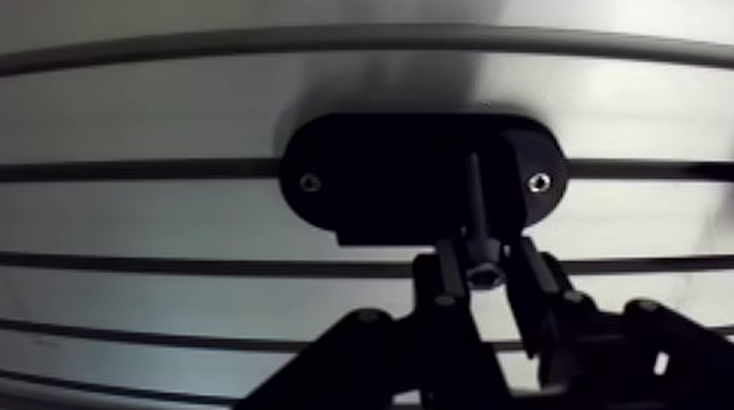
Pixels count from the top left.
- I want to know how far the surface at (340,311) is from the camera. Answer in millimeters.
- 256 millimeters.
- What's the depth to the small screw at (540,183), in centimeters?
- 20.3 centimeters.
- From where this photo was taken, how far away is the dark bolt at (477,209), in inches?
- 7.1 inches.
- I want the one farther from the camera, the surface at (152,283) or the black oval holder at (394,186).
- The surface at (152,283).
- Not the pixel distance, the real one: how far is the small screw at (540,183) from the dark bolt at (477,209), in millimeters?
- 38 millimeters.
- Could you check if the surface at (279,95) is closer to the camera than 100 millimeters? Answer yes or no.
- No.
